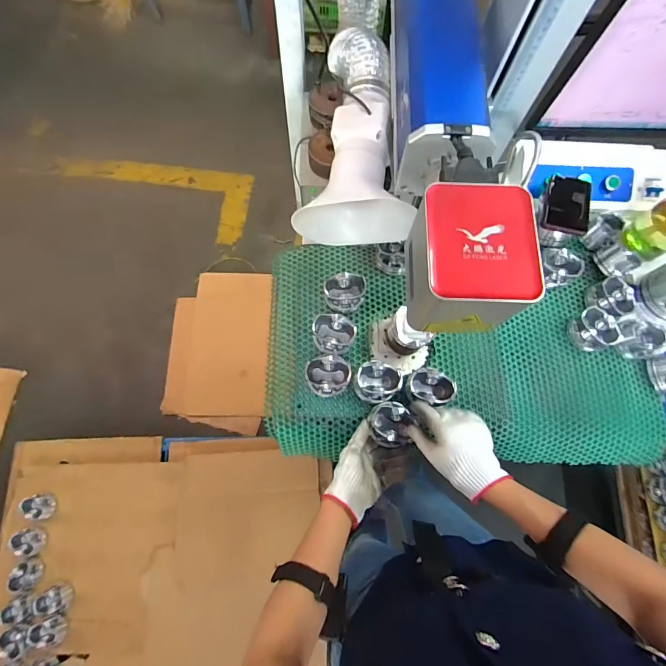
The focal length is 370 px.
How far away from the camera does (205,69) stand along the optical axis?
213.5cm

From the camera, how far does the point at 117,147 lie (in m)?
2.199

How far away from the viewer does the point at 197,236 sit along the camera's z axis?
6.870 ft

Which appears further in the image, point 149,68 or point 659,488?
point 149,68

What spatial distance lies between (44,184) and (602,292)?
2363 millimetres

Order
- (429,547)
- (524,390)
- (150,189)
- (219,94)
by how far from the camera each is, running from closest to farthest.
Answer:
(429,547)
(524,390)
(150,189)
(219,94)

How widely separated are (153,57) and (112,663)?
2651 mm

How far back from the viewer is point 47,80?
191.8 centimetres

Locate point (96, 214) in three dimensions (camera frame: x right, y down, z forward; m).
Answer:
(-1.206, -0.604, 1.905)

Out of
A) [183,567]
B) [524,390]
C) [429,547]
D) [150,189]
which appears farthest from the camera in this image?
[150,189]

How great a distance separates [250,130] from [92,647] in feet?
8.114

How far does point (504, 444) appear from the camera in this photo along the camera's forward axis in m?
0.672

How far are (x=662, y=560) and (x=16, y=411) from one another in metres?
2.215

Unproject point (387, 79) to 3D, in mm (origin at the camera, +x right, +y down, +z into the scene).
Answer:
(81, -377, 556)

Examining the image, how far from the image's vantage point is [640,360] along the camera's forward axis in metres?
0.704

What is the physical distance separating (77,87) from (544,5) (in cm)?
243.4

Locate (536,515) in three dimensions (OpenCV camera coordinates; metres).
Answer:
(0.247, 0.221, 0.454)

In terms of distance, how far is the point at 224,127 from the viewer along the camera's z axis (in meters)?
2.304

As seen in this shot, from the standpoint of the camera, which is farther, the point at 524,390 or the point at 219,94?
the point at 219,94

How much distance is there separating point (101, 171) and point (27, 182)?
51.6 centimetres

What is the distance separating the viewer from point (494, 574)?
17.35 inches

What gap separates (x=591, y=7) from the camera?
405mm

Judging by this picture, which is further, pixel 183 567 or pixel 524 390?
pixel 183 567
